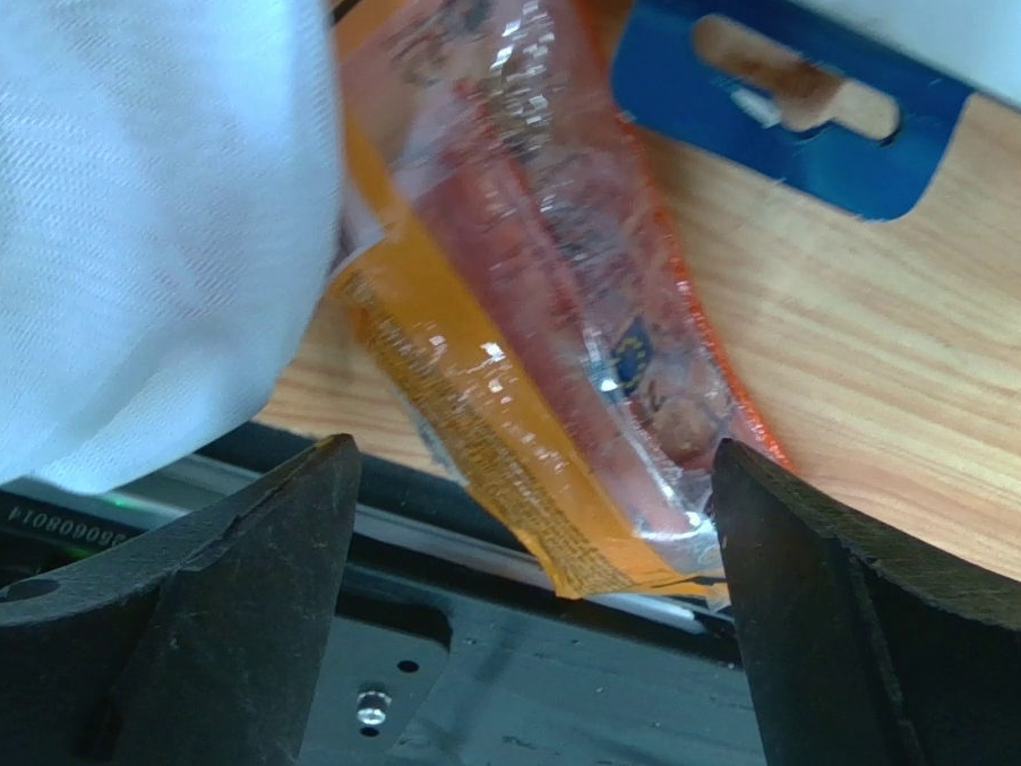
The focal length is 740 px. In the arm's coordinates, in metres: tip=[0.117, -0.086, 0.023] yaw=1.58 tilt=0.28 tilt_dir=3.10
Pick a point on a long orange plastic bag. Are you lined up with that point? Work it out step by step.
Long orange plastic bag: pixel (551, 342)
Going straight down, the gripper lands at: (535, 459)
Gap right in the picture ≈ 0.002 m
Gap up in the picture ≈ 0.035 m
Picture right, in the arm's axes = (cos(yaw), sin(yaw)) = (cos(1.58), sin(1.58)) = (-0.009, 1.000)
Picture up, in the arm's axes = (-sin(yaw), cos(yaw)) = (-1.000, -0.009)
Move = gap right · picture right + gap up · picture up = 0.002 · (-0.009, 1.000) + 0.035 · (-1.000, -0.009) = (-0.035, 0.002) m
New position = tip + move = (0.117, -0.086) + (-0.035, 0.002) = (0.082, -0.084) m
Distance to move = √((-0.035)² + 0.002²) = 0.035 m
Lined up (within 0.02 m)? 0.035 ≥ 0.02, so no
